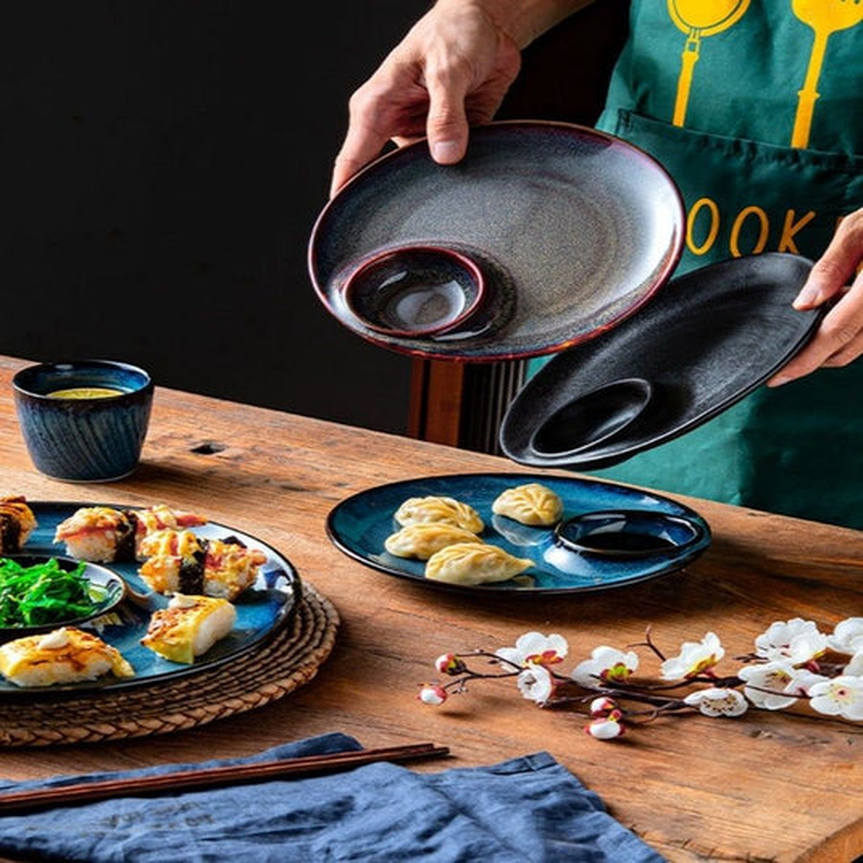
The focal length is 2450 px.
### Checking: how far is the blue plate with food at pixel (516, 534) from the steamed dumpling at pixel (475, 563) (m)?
0.097

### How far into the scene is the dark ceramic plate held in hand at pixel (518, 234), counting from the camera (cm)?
168.1

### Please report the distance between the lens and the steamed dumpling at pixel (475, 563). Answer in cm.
146.9

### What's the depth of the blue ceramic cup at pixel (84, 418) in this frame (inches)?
64.7

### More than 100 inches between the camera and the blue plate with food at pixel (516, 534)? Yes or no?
no

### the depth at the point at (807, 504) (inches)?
75.4

